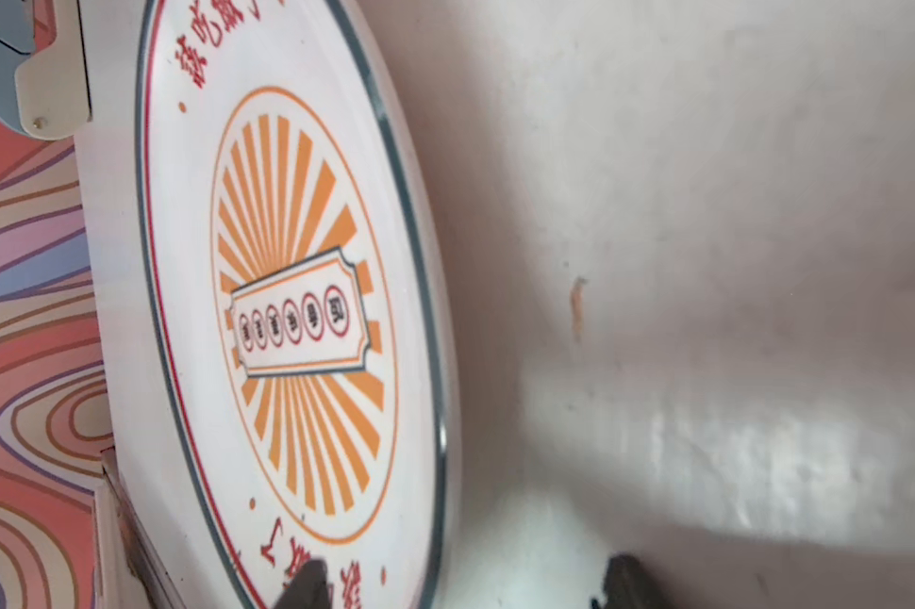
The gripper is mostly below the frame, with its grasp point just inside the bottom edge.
how far the ringed white plate near x=289, y=239 from gripper fingers
Round it. Reply in plain English.
Answer: Estimated at 9 centimetres.
